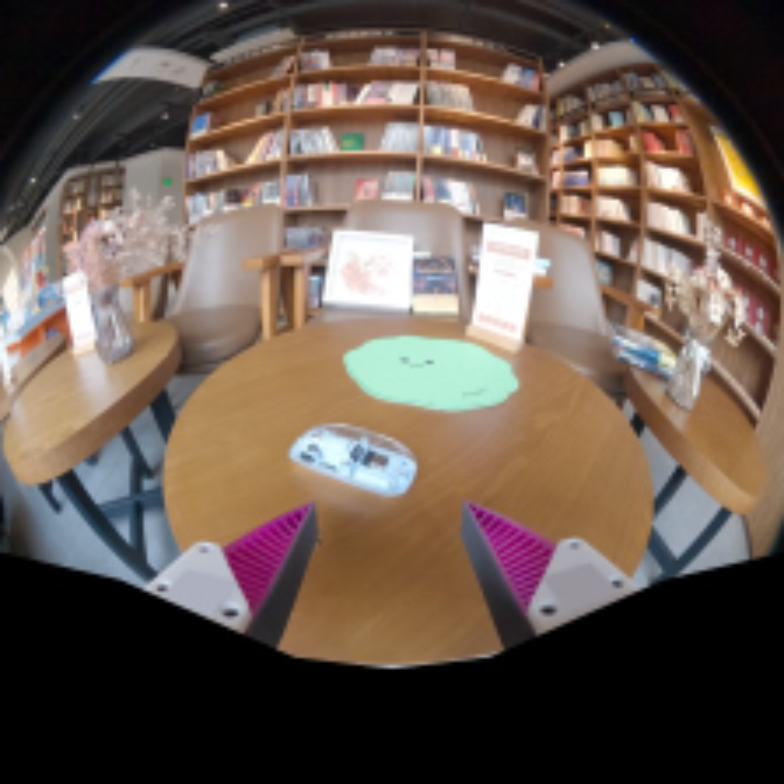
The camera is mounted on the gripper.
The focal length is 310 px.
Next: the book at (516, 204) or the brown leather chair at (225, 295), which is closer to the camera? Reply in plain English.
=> Closer: the brown leather chair
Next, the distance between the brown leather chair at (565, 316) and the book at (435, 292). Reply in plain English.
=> Somewhere around 57.5 cm.
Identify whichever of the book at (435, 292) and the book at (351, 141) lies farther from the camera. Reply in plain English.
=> It's the book at (351, 141).
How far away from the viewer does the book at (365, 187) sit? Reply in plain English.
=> Looks like 180.6 cm.
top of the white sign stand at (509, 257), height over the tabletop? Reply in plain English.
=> Its top is 20.5 cm up.
